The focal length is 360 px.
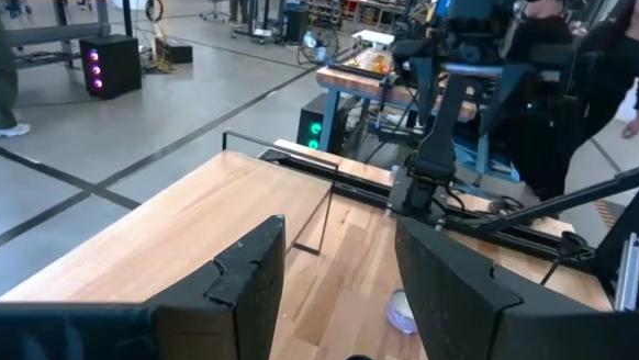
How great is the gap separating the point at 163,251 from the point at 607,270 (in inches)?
31.39

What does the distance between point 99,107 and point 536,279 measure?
3.416m

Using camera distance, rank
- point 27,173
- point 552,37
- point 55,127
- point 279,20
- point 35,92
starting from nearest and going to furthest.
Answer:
point 552,37, point 27,173, point 55,127, point 35,92, point 279,20

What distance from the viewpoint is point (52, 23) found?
3.175m

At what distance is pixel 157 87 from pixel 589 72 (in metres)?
3.591

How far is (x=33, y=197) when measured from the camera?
191.4 cm

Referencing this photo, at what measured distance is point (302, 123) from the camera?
2411 millimetres

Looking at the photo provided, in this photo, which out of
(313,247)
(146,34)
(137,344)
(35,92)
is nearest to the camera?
(137,344)

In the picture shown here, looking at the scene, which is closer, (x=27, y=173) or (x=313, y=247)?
(x=313, y=247)

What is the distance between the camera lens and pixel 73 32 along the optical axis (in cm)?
309.2

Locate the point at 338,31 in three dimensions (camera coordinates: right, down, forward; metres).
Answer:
(0.263, -2.056, 4.901)

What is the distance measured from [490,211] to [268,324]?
0.845 m

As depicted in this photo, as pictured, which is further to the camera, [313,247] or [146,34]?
[146,34]

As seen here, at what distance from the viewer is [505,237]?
74.2cm

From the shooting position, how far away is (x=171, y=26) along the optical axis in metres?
5.189

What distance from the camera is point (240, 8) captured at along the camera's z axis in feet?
18.014

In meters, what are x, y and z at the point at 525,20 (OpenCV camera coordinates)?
(0.209, -0.162, 0.362)

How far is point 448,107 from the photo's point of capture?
0.673 meters

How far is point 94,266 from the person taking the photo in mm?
355

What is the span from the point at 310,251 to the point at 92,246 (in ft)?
1.161

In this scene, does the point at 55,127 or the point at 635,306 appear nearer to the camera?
the point at 635,306

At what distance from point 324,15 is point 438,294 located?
17.677 ft

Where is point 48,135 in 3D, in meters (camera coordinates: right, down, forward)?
(-1.958, -0.322, 2.497)
